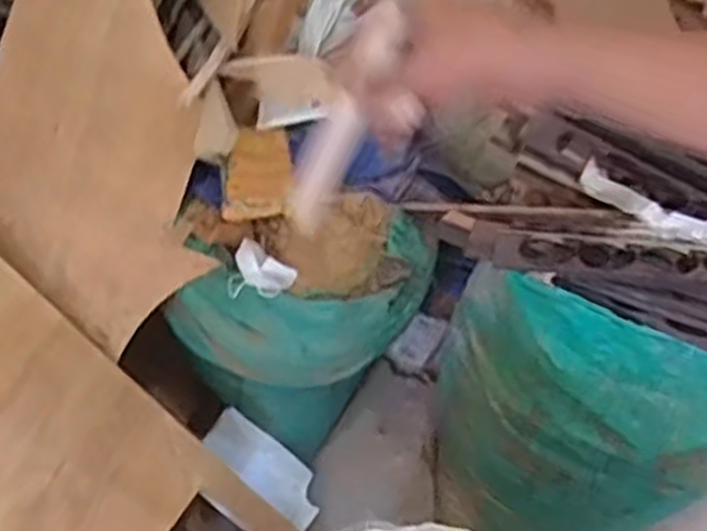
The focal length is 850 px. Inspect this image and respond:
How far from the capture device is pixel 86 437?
111.3 centimetres

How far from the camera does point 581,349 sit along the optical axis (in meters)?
0.944

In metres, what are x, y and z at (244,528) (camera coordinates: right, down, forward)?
(-0.171, 0.413, 1.307)

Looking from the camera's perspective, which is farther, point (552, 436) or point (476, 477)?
point (476, 477)

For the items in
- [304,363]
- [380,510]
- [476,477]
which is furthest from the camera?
[380,510]

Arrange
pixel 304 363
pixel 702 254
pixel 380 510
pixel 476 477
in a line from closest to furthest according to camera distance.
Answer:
pixel 702 254 < pixel 304 363 < pixel 476 477 < pixel 380 510

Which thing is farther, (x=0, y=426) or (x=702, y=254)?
(x=0, y=426)

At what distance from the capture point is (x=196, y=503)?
1300mm

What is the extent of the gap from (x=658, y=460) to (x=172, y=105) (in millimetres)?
725

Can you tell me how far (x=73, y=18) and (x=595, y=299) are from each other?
71.4cm

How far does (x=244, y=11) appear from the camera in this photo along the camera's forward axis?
3.830ft

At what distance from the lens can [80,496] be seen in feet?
3.613

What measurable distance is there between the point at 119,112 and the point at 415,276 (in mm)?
439

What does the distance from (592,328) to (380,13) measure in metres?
0.519

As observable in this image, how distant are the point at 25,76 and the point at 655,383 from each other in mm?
840

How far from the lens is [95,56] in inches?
41.74

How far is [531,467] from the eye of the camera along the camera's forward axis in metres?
1.153

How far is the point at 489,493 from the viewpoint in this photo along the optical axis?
1.234 meters

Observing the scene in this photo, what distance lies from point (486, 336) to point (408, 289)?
119mm

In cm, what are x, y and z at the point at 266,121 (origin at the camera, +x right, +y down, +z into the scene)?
(-12.0, -19.9, 117.3)

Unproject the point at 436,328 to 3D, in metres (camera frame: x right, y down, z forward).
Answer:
(0.147, 0.113, 1.532)

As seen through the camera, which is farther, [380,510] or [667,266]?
[380,510]

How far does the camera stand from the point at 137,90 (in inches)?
41.99
